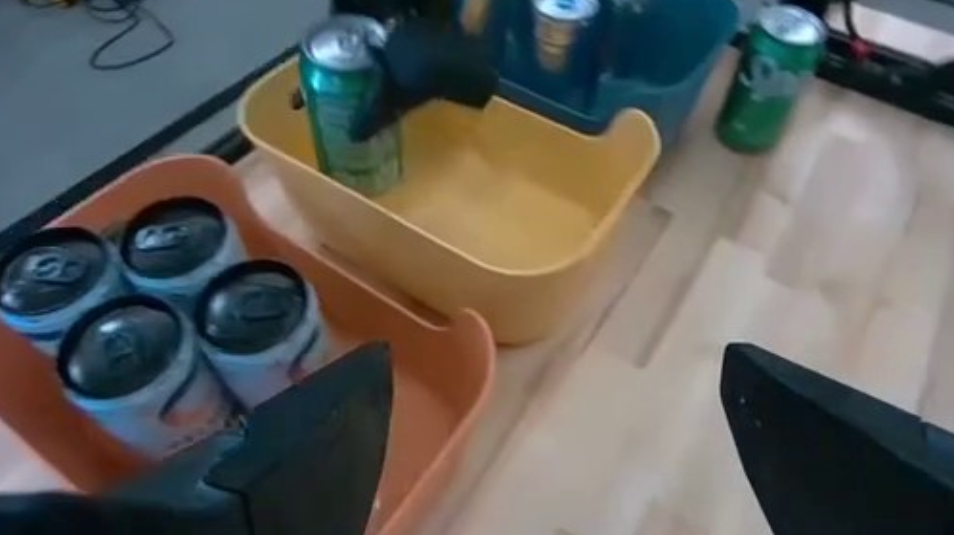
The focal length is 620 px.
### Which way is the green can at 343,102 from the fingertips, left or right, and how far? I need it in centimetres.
left: 11.4

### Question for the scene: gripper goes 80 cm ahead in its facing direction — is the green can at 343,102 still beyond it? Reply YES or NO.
NO

